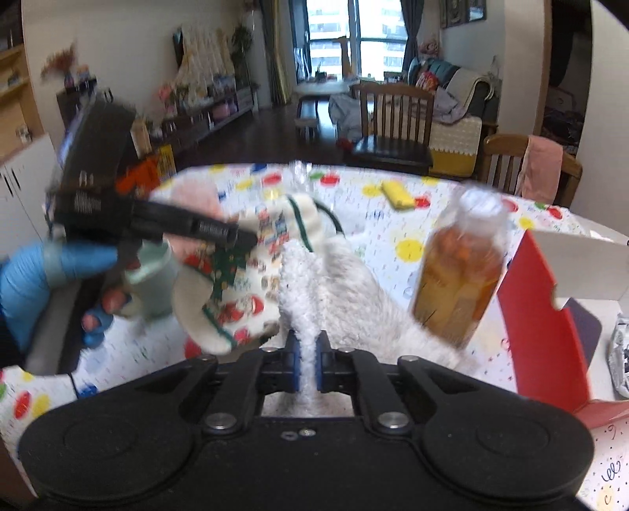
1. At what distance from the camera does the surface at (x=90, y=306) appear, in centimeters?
Approximately 16.1 centimeters
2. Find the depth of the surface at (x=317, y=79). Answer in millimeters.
Approximately 3348 millimeters
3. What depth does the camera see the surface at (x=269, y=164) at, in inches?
Approximately 92.6 inches
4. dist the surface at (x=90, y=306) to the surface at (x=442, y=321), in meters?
Approximately 0.256 meters
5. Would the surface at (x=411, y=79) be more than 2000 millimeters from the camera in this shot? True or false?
True
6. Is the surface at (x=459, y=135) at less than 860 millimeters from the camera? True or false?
False
